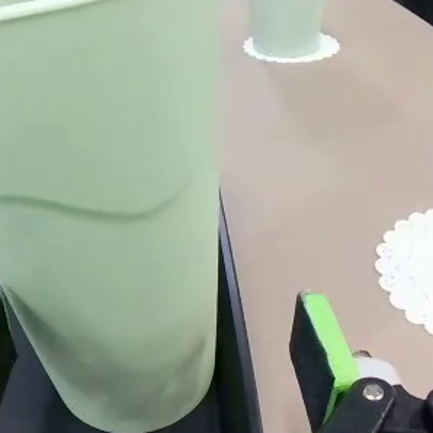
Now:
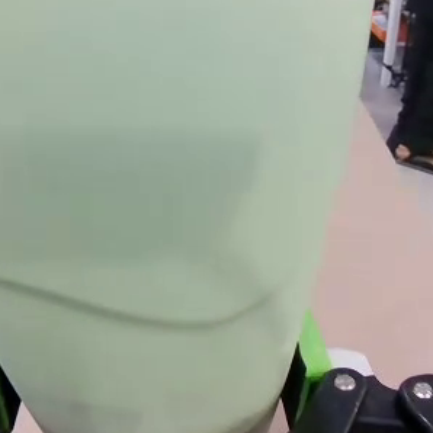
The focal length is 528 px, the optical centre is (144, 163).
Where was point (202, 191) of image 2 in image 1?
out of view
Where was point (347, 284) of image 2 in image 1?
out of view
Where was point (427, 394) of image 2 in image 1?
on the gripper
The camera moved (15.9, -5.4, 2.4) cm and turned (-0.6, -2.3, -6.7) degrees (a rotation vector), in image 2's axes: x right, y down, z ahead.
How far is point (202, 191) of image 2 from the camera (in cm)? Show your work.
Match in image 1: out of view, so can't triangulate
Depth: about 6.3 cm
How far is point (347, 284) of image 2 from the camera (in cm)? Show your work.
Match in image 1: out of view, so can't triangulate
Depth: about 27.3 cm
